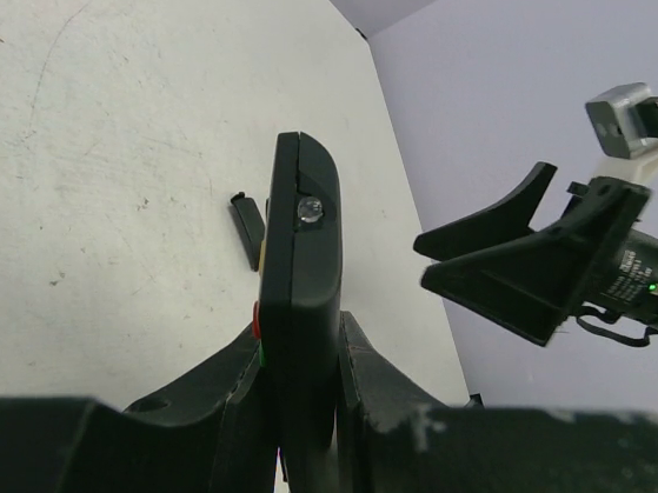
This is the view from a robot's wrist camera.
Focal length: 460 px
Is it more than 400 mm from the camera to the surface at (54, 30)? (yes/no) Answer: no
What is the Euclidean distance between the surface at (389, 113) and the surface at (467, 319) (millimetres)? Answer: 411
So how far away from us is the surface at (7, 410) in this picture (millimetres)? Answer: 33
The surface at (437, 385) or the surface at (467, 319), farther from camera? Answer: surface at (467, 319)
